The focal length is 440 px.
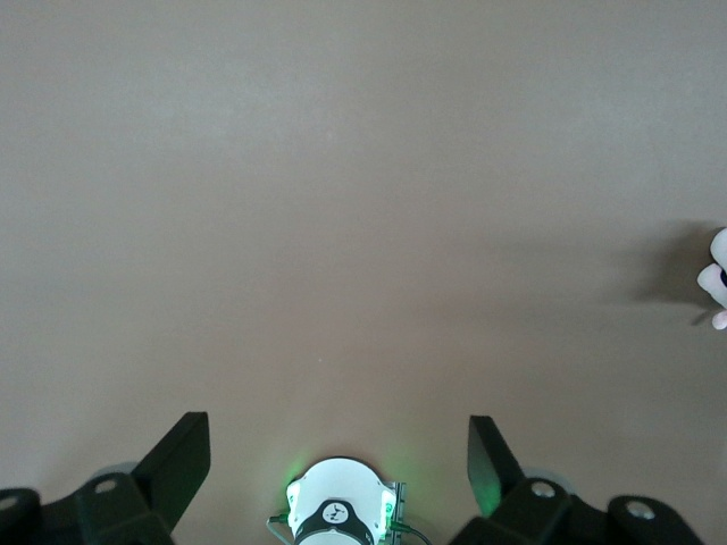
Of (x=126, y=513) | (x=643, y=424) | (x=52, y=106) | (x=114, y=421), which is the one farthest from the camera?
(x=114, y=421)

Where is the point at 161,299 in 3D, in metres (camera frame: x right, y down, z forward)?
(-0.311, 0.033, 0.666)

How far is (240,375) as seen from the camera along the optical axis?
0.688m

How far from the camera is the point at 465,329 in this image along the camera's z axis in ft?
2.125

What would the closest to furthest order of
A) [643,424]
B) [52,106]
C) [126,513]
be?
1. [126,513]
2. [52,106]
3. [643,424]

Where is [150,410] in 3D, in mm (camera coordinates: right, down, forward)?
(-353, 217, 714)

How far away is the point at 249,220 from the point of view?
0.629m

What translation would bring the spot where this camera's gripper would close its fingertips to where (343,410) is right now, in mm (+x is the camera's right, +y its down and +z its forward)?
(-26, 147, 528)

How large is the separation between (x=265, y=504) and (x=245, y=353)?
28.2cm

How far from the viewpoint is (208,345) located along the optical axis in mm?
679

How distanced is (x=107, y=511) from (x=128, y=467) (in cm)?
76.6

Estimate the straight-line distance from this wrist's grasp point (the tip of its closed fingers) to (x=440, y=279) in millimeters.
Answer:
486

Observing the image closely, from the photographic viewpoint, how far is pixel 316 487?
27.81 inches

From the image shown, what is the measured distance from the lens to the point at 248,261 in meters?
0.642

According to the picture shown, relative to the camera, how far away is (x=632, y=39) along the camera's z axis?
1.802ft

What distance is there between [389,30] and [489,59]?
0.134 m

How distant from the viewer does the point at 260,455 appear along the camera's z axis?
0.723 metres

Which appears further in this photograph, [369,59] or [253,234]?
[253,234]

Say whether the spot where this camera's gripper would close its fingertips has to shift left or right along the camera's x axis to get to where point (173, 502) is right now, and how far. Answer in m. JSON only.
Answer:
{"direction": "left", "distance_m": 0.045}

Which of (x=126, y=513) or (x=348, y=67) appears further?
(x=348, y=67)

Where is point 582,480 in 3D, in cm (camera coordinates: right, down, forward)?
(34.5, 32.7, 70.0)

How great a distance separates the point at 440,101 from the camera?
579 millimetres

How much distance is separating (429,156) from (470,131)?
62mm

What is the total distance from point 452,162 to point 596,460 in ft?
1.697

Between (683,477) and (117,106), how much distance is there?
1012 millimetres

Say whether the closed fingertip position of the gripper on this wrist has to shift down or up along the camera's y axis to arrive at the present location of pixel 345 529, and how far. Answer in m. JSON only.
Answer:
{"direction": "down", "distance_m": 0.313}
